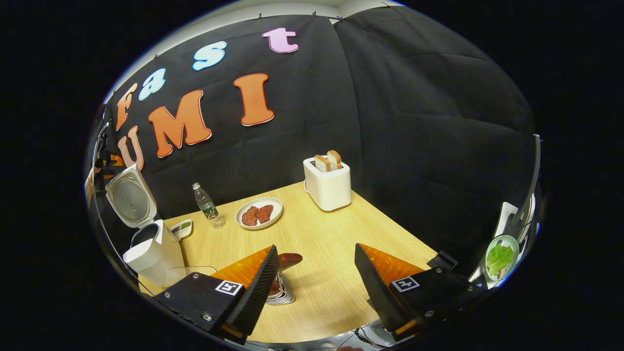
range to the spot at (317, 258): 36.7 cm
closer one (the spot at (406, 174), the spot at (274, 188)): the spot at (406, 174)
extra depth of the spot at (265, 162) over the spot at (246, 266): 66.3 cm
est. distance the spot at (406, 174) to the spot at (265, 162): 69.3 cm
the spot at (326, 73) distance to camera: 64.4 cm
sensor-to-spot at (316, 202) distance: 60.3 cm
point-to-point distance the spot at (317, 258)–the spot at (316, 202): 27.2 cm
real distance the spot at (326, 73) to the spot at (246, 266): 90.4 cm
